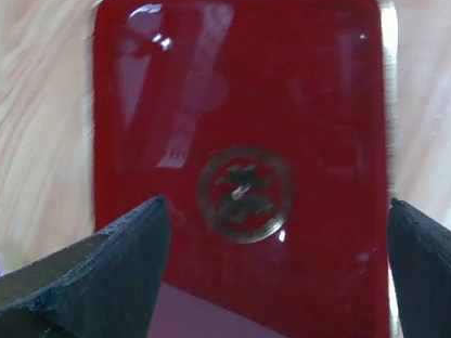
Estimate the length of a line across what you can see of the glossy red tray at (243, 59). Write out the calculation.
Actual span ~ 16.7 cm
Edges: (94, 188), (388, 188)
Span in the image = 388 - 94 = 294 px
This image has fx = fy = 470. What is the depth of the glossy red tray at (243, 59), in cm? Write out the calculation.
Depth = focal length * actual span / span in the image = 470 * 16.7 / 294 = 26.7 cm
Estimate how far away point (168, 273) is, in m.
0.275
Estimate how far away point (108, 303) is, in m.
0.094
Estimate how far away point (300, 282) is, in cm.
26.6
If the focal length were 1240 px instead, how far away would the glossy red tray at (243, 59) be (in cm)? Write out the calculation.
Depth = focal length * actual span / span in the image = 1240 * 16.7 / 294 = 70.4 cm
